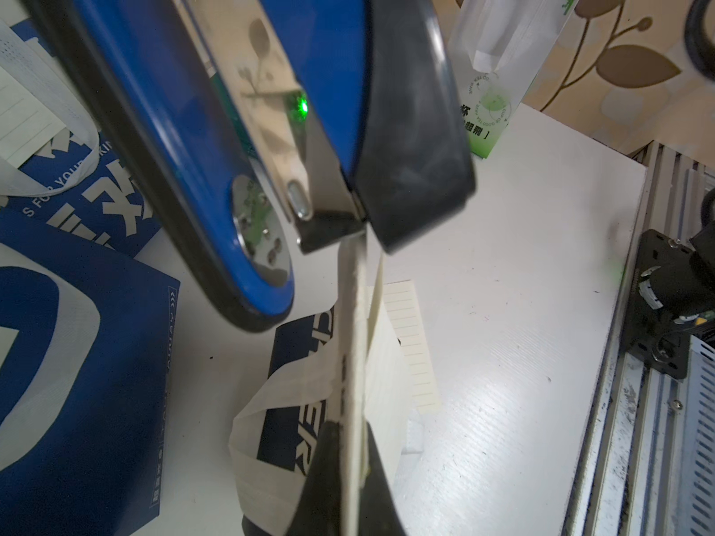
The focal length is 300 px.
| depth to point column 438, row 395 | 13 inches |
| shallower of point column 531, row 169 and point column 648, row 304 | Point column 648, row 304 |
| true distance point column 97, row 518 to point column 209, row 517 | 4 inches |
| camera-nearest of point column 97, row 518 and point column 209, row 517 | Point column 97, row 518 |
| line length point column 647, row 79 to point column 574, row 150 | 6 inches |
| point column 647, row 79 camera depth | 20 inches |
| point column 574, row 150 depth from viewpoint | 20 inches |
